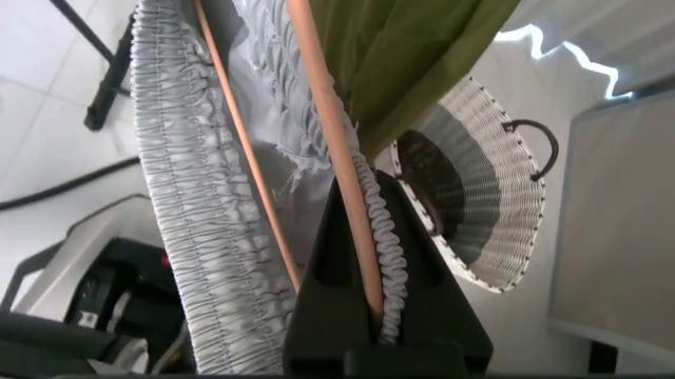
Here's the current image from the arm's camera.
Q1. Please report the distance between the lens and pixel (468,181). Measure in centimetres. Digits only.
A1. 103.3

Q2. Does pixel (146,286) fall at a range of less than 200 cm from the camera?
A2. yes

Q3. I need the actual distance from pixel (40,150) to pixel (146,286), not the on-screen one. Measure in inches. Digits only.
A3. 21.7

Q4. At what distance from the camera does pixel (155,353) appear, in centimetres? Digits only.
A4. 77.9

